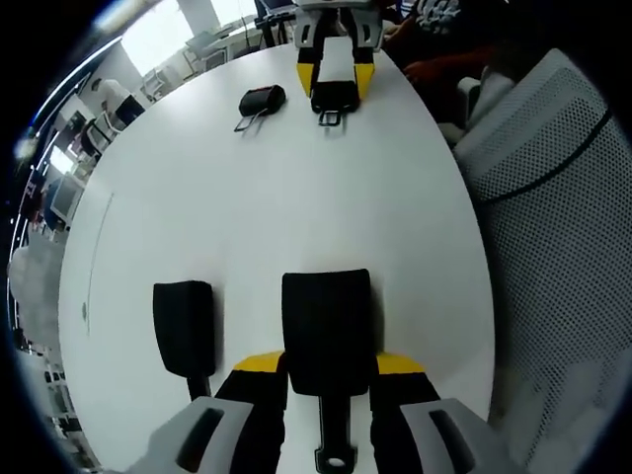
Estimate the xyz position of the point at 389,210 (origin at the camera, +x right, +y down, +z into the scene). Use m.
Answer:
(0.049, -0.031, 0.151)

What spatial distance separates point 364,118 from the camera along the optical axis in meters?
0.186

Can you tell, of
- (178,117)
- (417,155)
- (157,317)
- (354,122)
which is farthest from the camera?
(178,117)

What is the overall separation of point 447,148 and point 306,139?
14.2 centimetres

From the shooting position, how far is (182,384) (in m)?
0.129

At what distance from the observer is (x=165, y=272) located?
0.163 metres

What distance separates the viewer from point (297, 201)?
6.42 inches

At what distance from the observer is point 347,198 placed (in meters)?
0.159

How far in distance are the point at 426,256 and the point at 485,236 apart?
0.258 feet

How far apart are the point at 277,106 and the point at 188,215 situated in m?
0.167

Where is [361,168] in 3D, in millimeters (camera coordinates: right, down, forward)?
(31, -70, 166)

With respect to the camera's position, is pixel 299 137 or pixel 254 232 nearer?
pixel 254 232

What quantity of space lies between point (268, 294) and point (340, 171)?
114 mm

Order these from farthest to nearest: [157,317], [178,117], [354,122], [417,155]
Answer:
1. [178,117]
2. [354,122]
3. [417,155]
4. [157,317]

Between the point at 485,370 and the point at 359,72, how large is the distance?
0.300 m

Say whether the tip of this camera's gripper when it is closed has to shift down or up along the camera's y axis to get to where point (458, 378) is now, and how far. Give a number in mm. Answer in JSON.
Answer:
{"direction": "down", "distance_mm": 33}

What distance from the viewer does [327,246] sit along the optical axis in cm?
14.9

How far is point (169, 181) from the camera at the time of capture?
0.202 m

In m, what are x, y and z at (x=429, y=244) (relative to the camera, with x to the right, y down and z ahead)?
(0.076, -0.005, 0.140)

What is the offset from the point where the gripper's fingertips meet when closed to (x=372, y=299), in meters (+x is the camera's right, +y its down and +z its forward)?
(0.028, -0.027, 0.019)

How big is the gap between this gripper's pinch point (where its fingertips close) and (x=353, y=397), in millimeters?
42

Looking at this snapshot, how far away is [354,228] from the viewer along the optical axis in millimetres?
151

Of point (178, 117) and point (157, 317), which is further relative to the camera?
point (178, 117)

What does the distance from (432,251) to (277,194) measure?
0.427ft

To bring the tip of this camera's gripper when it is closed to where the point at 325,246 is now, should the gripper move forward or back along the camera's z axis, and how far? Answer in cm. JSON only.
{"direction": "forward", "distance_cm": 3.4}

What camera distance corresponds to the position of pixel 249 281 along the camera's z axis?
0.149 meters

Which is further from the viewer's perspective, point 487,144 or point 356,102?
point 356,102
